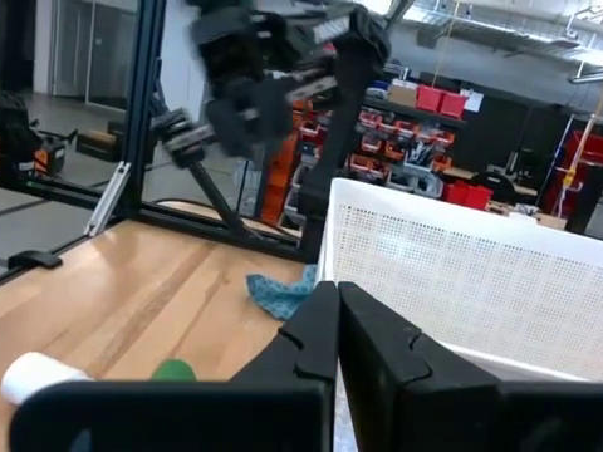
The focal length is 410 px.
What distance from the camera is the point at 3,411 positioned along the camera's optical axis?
0.32 meters

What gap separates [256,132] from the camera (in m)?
0.37

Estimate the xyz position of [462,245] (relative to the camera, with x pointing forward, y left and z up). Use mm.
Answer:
(417, -165, -20)

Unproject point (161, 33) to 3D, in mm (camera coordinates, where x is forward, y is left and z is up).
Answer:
(693, 241, 332)

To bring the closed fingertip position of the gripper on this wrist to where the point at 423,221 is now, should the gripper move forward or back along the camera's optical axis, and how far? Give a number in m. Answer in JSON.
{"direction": "forward", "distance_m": 0.305}

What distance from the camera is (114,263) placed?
1.940 ft

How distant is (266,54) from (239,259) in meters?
0.40

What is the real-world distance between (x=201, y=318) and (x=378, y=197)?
0.27 m

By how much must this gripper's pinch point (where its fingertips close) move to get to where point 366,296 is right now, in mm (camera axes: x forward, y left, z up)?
(-19, -6, 3)

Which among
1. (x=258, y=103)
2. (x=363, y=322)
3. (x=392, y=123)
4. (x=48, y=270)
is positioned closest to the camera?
(x=363, y=322)

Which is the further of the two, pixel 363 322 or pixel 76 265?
pixel 76 265

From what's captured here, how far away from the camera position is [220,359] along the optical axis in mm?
440

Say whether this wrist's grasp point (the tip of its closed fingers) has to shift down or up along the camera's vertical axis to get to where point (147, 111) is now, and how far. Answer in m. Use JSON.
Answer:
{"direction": "up", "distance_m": 0.223}

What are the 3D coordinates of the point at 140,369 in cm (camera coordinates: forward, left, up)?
(39.5, 15.9, -14.2)

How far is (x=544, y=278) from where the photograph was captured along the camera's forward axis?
41.8 centimetres

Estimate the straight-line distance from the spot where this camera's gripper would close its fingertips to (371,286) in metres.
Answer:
0.33

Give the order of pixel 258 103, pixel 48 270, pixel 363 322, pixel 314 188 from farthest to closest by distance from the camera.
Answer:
pixel 314 188
pixel 48 270
pixel 258 103
pixel 363 322

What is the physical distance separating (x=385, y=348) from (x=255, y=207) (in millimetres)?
2635

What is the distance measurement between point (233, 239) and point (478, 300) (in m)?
0.46

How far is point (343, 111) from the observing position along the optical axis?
27.27 inches

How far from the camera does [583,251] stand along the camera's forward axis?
40.7cm

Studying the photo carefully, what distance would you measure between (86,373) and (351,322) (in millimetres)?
375

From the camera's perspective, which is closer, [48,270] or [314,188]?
[48,270]

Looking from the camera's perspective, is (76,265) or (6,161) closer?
(76,265)

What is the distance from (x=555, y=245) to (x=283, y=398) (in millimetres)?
455

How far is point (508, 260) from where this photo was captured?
41.8 cm

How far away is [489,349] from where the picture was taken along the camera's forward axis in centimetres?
43.9
